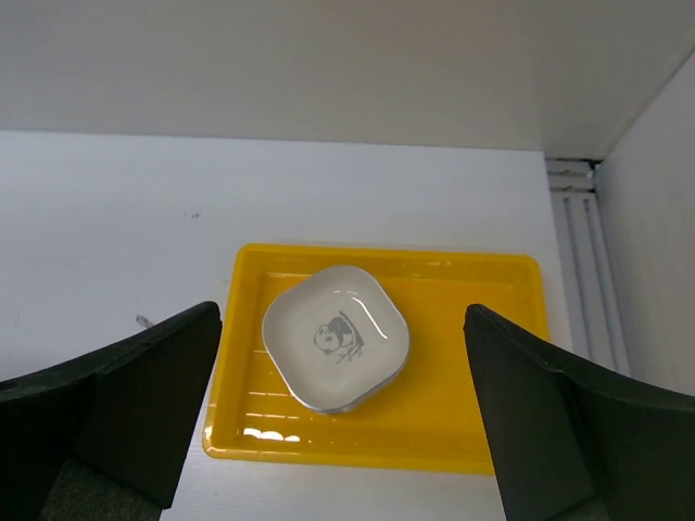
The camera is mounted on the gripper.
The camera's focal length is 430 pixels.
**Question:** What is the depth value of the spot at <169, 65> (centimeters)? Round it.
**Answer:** 56 cm

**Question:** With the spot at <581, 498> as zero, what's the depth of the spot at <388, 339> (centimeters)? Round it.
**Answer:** 42 cm

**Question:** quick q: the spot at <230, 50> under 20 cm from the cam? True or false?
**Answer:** false

